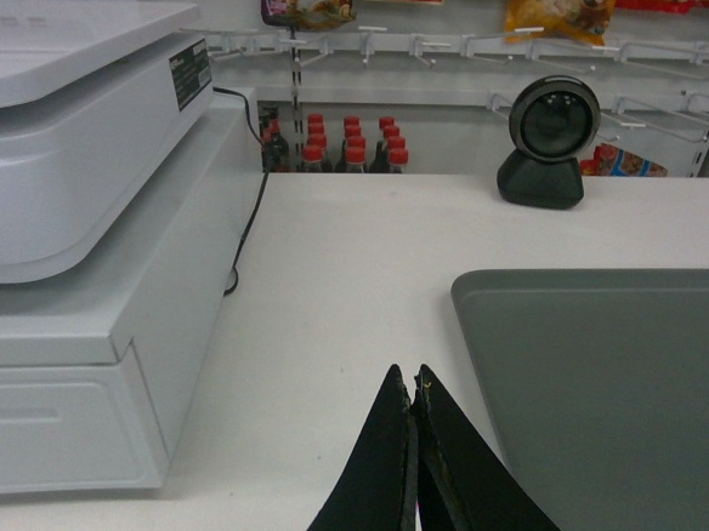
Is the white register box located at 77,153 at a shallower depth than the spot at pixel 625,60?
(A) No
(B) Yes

B

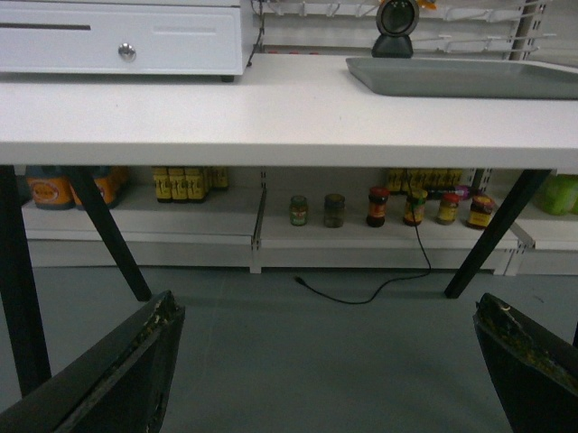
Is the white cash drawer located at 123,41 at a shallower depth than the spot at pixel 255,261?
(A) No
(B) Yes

B

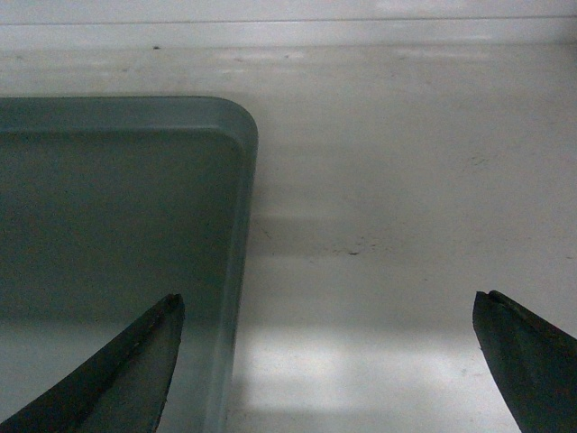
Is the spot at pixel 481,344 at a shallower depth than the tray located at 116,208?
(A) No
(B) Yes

B

